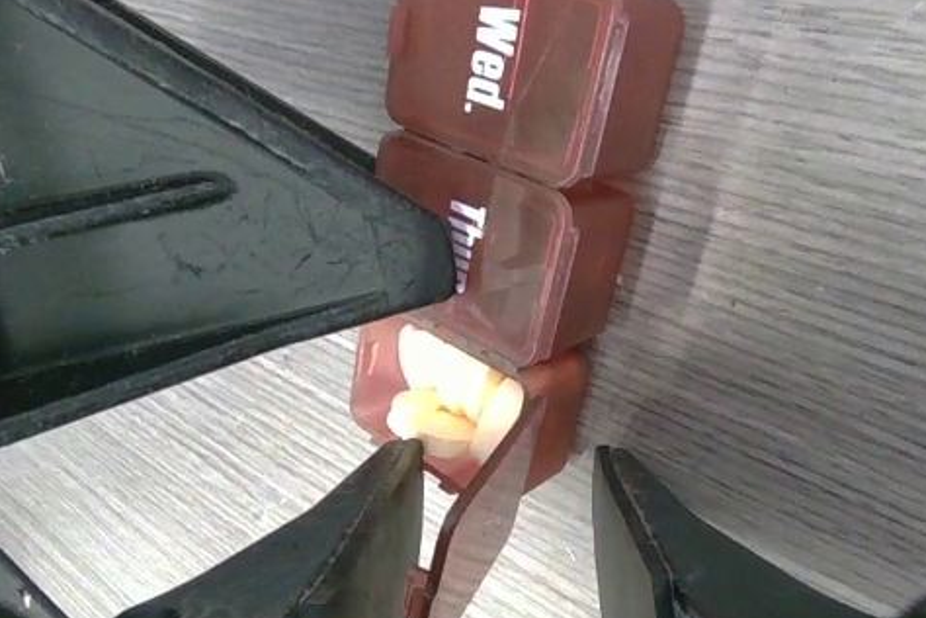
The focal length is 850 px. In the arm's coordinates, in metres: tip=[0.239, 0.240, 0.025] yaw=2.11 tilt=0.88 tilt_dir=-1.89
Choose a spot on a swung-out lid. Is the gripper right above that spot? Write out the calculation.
Swung-out lid: at (467, 540)
Spot straight below the gripper: (501, 464)
Gap right in the image ~ 0.011 m, ignoring height (the point only appears left of the landing spot because of the viewpoint)
Gap up in the image ~ -0.003 m
Image right, in the arm's axes = (cos(yaw), sin(yaw)) = (cos(2.11), sin(2.11)) = (-0.513, 0.858)
Image up, in the arm's axes = (-sin(yaw), cos(yaw)) = (-0.858, -0.513)
Move = gap right * image right + gap up * image up = 0.011 * (-0.513, 0.858) + (-0.003) * (-0.858, -0.513) = (-0.003, 0.011) m
Goal = tip + move = (0.239, 0.240) + (-0.003, 0.011) = (0.236, 0.251) m
Distance to move = sqrt((-0.003)**2 + 0.011**2) = 0.011 m
Lined up (within 0.02 m)? 0.011 < 0.02, so yes
